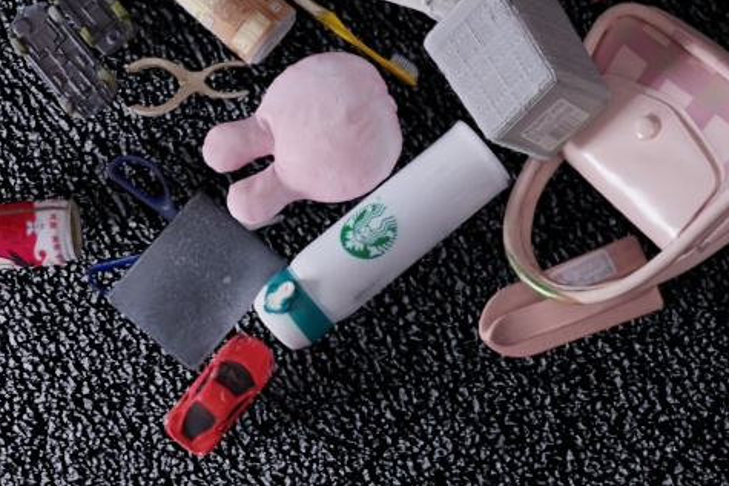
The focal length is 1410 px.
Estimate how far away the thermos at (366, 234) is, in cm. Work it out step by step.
Opposite edges: (267, 329), (489, 150)
True size across the line of sight ≈ 22.9 cm
Size in the image = √((489 - 267)² + (329 - 150)²) = 285 px
Depth = focal length × true size / size in the image = 1410 × 22.9 / 285 = 113.3 cm
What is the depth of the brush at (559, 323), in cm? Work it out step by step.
Opposite edges: (478, 324), (645, 262)
True size across the line of sight ≈ 14.2 cm
Size in the image = √((645 - 478)² + (324 - 262)²) = 178 px
Depth = focal length × true size / size in the image = 1410 × 14.2 / 178 = 112.5 cm
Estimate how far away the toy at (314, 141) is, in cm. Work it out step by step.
Opposite edges: (209, 166), (385, 80)
True size across the line of sight ≈ 15.9 cm
Size in the image = √((385 - 209)² + (166 - 80)²) = 196 px
Depth = focal length × true size / size in the image = 1410 × 15.9 / 196 = 114.4 cm
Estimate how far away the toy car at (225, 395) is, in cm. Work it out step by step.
Opposite edges: (263, 341), (178, 445)
True size across the line of sight ≈ 10.9 cm
Size in the image = √((263 - 178)² + (445 - 341)²) = 134 px
Depth = focal length × true size / size in the image = 1410 × 10.9 / 134 = 114.7 cm
